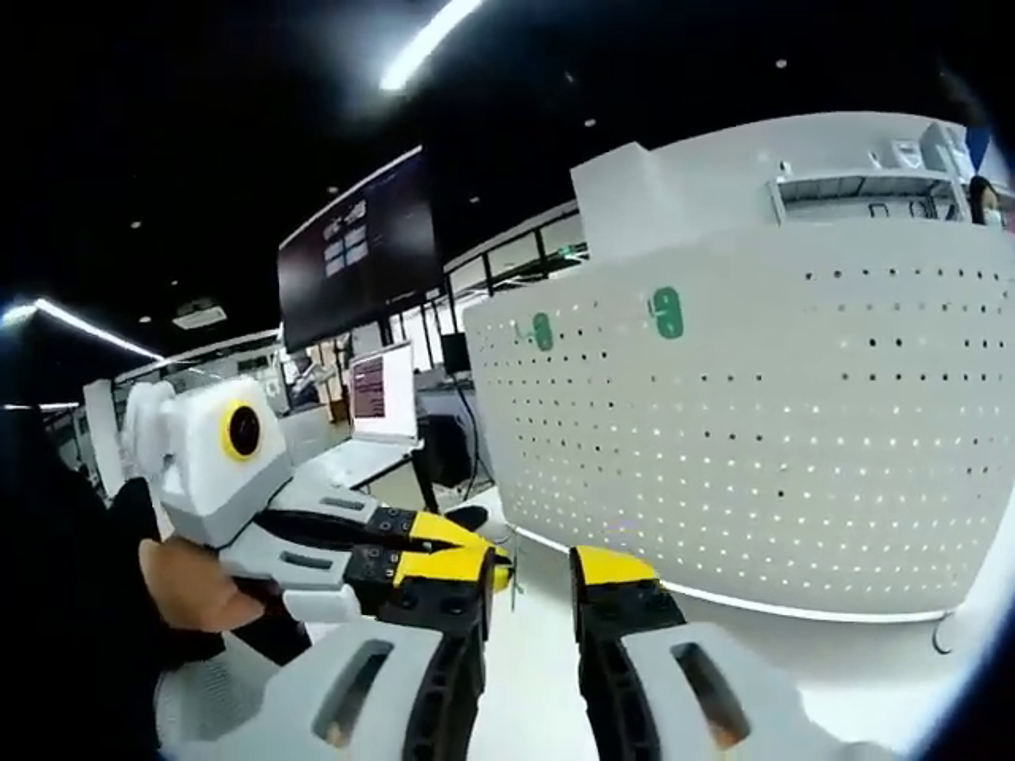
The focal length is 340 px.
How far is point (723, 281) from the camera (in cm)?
22.7
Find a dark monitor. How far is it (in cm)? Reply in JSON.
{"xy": [452, 344], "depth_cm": 284.4}
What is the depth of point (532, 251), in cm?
414.0
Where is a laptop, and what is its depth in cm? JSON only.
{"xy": [383, 443], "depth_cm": 81.0}
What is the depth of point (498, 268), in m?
4.560
